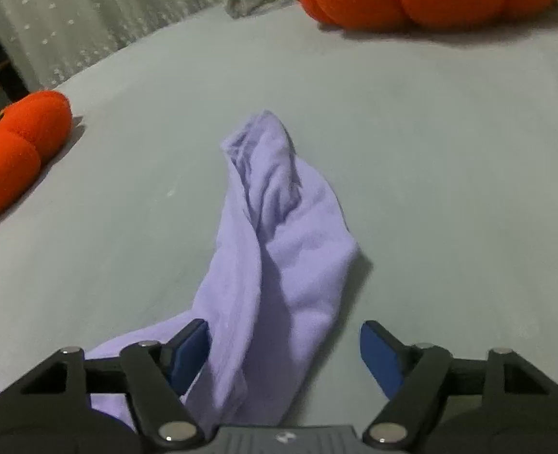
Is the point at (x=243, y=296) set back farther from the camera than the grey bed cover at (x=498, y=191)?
no
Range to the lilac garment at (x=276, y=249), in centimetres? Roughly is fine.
The camera is separated from the lilac garment at (x=276, y=249) by 18 cm.
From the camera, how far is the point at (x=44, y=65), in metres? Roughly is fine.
Measured from the camera, the point at (x=44, y=65) is 1.96 m away.
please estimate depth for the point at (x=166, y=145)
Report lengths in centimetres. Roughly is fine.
From the viewpoint of this photo, the point at (x=166, y=145) is 35 cm away.
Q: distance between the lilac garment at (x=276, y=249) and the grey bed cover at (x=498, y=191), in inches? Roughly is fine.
As the crow flies, the lilac garment at (x=276, y=249) to the grey bed cover at (x=498, y=191) is 5 in.
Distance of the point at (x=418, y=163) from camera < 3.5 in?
no
